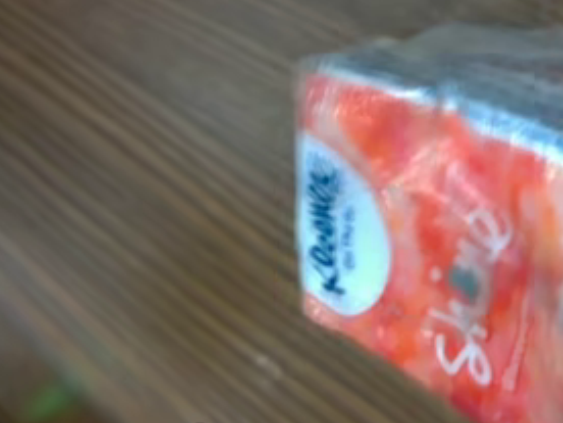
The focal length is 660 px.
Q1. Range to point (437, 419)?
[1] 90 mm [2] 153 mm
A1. [2] 153 mm

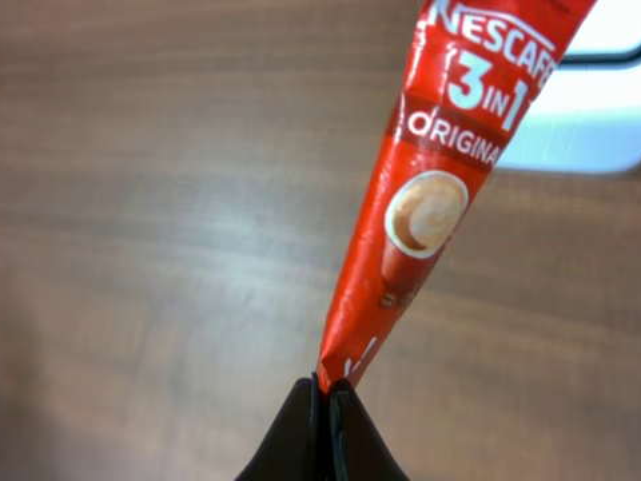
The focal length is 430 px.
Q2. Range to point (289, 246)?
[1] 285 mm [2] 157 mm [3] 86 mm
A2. [1] 285 mm

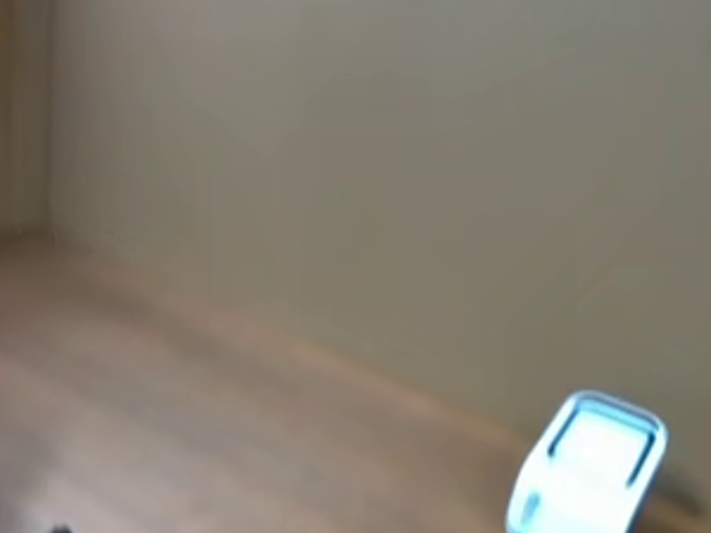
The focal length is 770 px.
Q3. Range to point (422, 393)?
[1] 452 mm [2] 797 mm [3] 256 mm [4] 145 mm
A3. [2] 797 mm

